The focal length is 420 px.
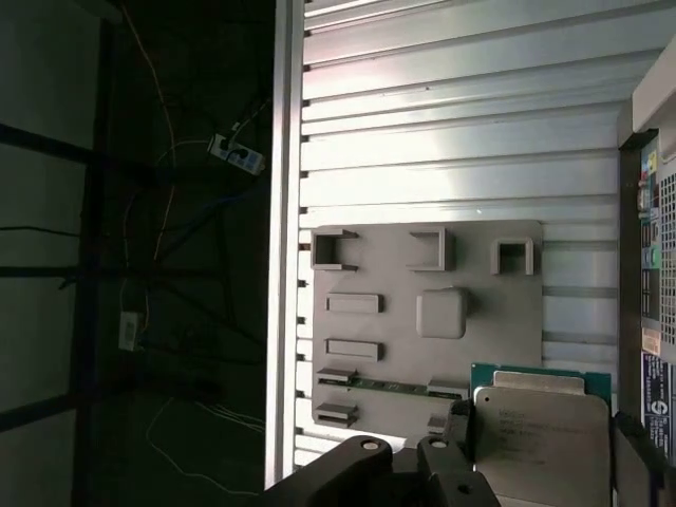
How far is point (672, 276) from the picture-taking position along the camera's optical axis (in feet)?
0.794

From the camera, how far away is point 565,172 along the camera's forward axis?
0.332m

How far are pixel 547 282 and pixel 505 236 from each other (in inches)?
1.95

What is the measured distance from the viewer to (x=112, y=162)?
1534 mm

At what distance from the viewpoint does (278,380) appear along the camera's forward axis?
398 mm

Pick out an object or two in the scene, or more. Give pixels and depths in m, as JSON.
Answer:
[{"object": "grey fixture plate", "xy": [424, 307], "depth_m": 0.245}, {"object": "cpu", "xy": [541, 435], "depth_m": 0.142}]

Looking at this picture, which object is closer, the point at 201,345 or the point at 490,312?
the point at 490,312

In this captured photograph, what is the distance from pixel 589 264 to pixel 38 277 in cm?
157.7

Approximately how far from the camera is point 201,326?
1377 millimetres

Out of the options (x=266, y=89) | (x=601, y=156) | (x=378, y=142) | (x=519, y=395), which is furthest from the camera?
(x=266, y=89)

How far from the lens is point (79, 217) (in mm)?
1489

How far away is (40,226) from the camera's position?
1.363 metres

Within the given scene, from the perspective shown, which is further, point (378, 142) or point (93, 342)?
point (93, 342)

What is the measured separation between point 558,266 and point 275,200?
0.259 metres

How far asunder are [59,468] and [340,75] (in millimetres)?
1715

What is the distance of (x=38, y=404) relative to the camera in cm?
138.1

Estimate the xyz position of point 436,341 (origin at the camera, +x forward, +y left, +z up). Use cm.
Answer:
(35.3, -8.5, -6.8)

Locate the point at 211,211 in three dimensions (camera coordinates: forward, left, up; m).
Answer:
(1.381, 0.410, 0.165)
